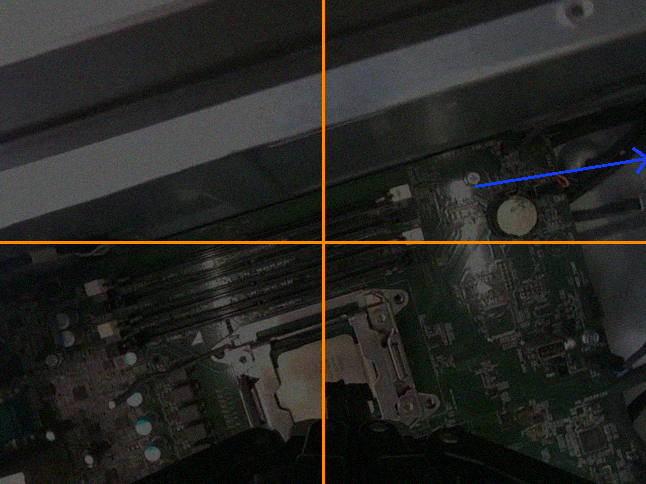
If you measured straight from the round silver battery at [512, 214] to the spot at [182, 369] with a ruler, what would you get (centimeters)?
18.2 centimetres
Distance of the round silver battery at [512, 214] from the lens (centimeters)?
19.7 centimetres
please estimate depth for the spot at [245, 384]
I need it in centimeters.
20.1 centimetres
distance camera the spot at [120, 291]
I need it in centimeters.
19.6 centimetres
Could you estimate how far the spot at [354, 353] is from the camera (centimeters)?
19.7 centimetres
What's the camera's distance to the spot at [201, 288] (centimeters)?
20.3 centimetres
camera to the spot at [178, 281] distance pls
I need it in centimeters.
20.2 centimetres
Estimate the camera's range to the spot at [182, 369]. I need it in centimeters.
19.9 centimetres
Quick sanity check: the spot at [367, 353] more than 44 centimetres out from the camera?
no
